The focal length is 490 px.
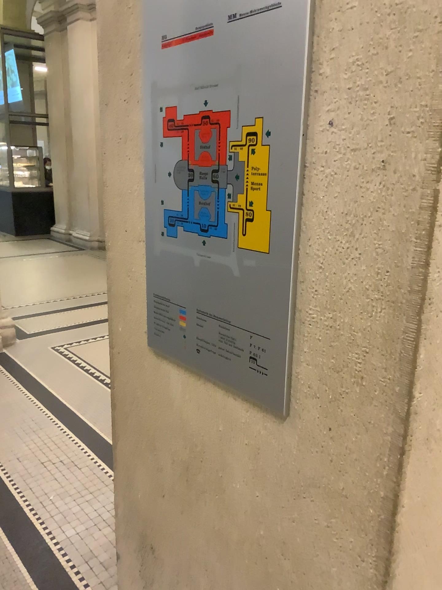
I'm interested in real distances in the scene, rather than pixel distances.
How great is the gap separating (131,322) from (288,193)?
1.98ft

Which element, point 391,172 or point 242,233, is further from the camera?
point 242,233

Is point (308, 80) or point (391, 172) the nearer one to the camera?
point (391, 172)

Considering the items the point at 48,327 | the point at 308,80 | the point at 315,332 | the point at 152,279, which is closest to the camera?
the point at 308,80

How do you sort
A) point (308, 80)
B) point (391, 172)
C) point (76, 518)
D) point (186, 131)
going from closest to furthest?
1. point (391, 172)
2. point (308, 80)
3. point (186, 131)
4. point (76, 518)

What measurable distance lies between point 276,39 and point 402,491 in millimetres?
692

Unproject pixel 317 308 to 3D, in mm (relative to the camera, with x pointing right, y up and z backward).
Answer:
(150, -31, -753)

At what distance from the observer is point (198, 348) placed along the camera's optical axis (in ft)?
3.22

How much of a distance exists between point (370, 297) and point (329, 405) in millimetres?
194

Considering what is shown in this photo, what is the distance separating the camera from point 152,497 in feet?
4.11

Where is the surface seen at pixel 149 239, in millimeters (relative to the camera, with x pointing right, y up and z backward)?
(-152, 106, -1062)

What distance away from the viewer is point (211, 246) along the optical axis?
902 mm

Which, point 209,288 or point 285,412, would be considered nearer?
point 285,412

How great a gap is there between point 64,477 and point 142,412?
159cm

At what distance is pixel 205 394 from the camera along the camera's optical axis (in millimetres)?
1008

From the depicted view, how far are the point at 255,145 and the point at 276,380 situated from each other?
387 mm

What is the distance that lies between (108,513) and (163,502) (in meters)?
1.22

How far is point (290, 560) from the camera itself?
2.90ft

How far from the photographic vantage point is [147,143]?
3.33 ft

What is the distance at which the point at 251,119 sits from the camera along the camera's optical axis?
0.78 meters

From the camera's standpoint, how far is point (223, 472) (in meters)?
1.00

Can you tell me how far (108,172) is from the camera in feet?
3.86

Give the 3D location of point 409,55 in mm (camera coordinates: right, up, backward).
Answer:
(227, 278, -586)
